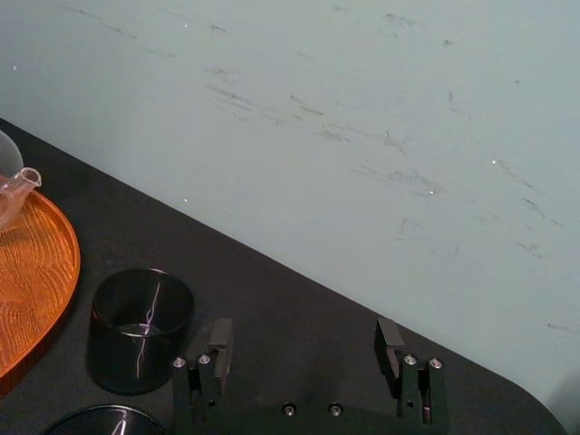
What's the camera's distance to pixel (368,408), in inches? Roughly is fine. About 12 inches.
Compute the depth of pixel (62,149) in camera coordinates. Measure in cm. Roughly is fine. About 50 centimeters.
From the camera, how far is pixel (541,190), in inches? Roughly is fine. About 14 inches.
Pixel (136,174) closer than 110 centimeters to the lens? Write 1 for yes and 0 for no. 1
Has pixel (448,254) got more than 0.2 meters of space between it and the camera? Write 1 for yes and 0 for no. 1
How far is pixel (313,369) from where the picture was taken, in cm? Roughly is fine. About 32 centimeters.
